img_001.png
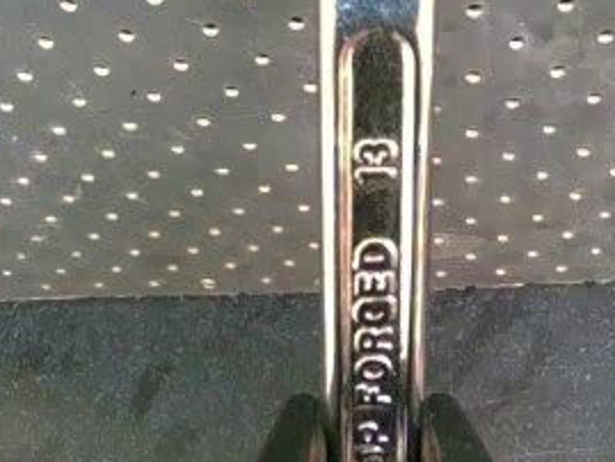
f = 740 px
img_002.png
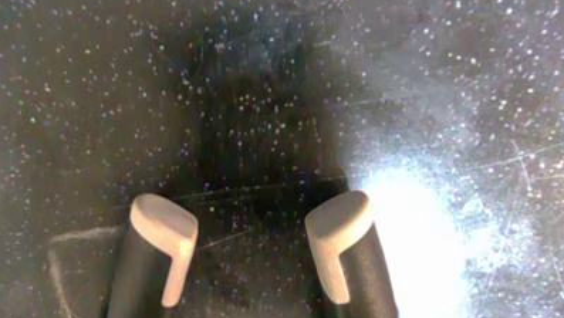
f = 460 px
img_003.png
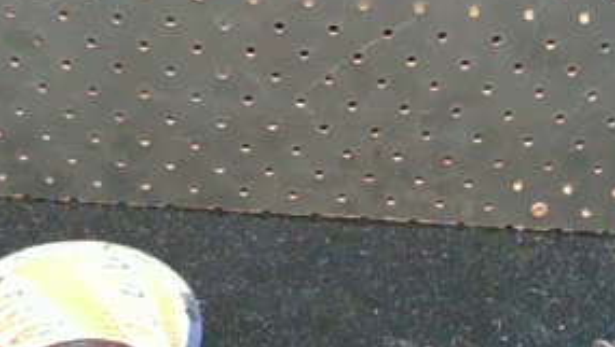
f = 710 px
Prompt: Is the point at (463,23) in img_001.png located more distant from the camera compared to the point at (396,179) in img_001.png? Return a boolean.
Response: true

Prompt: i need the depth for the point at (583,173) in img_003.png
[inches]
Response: 14.7

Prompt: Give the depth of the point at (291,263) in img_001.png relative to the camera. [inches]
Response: 12.9

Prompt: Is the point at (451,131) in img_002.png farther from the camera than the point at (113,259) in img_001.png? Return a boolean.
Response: false

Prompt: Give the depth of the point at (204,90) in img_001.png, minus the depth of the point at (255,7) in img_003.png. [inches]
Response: -3.4

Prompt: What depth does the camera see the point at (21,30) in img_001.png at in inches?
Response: 8.9

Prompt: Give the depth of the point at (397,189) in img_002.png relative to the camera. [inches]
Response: 3.7

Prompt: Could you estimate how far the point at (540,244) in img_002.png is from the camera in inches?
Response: 4.0

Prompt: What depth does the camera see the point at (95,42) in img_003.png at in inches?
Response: 13.1

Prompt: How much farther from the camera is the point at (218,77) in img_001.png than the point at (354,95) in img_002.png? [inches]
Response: 5.8

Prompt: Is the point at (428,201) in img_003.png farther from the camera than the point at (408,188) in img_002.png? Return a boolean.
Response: true

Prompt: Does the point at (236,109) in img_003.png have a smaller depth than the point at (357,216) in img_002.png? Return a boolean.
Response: false

